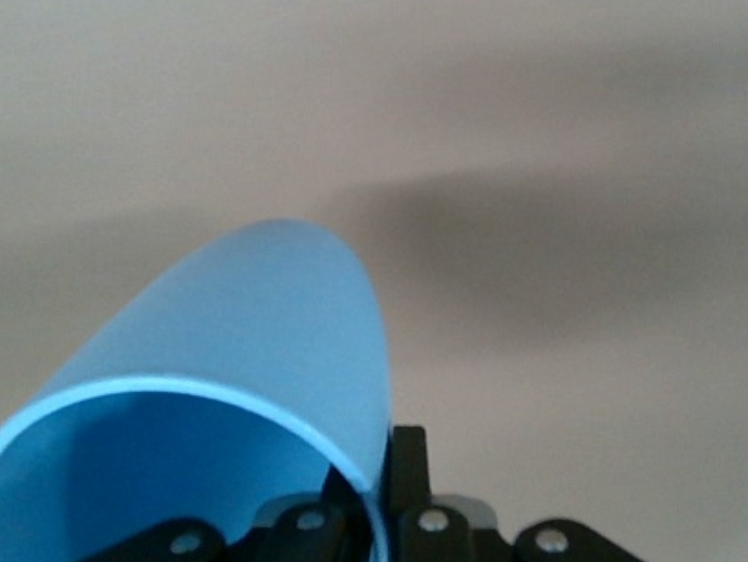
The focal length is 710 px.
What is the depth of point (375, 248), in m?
0.332
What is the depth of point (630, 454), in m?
0.377
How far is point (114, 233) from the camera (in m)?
0.325
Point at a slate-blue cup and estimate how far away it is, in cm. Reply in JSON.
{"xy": [185, 390], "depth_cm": 12.3}
